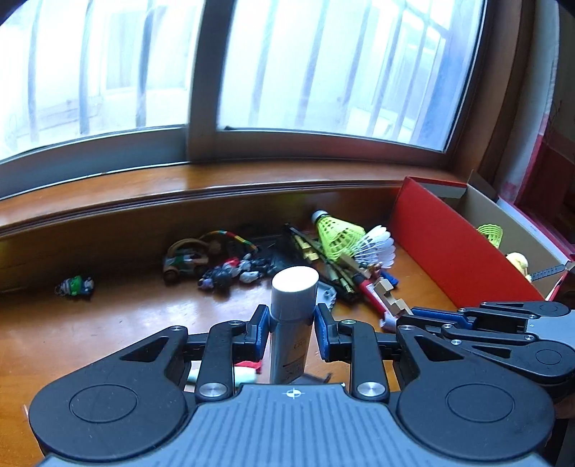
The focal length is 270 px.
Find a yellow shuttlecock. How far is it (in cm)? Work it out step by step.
Pixel: (338, 235)
Opposite edges: (325, 254), (340, 219)
Span in pixels = sqrt((340 - 325)^2 + (254 - 219)^2) = 38 px
Actual span: about 5.1 cm
Depth = focal length * actual span / span in pixels = 270 * 5.1 / 38 = 36.2 cm
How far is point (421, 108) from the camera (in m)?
0.706
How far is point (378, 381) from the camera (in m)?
0.064
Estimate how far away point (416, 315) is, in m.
0.199
